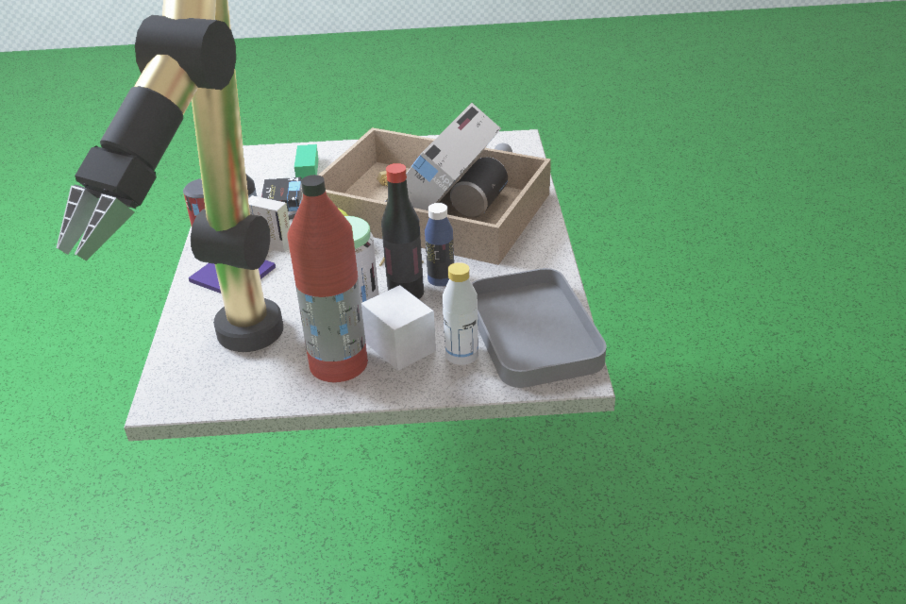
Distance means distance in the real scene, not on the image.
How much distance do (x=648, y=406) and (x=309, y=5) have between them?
116.69 inches

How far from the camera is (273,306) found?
4.724 feet

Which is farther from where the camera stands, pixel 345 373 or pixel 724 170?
pixel 724 170

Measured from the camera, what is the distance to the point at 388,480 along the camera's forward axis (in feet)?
7.027

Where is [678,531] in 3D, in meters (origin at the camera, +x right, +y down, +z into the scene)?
(0.489, 0.500, 1.994)

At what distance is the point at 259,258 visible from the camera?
1341mm

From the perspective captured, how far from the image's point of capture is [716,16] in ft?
14.832

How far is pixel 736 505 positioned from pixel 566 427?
0.437m

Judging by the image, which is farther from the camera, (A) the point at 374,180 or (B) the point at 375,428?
(B) the point at 375,428

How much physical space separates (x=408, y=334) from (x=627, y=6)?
3.660m

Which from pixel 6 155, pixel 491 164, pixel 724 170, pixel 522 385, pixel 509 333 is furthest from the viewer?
pixel 6 155

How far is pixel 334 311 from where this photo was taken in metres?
1.267

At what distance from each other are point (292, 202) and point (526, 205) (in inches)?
17.47

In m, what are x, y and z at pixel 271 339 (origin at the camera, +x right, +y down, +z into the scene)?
(-0.279, 0.057, 1.409)

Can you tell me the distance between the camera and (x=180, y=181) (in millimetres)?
3347

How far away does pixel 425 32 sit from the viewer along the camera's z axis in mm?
4481

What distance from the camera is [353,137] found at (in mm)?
3589
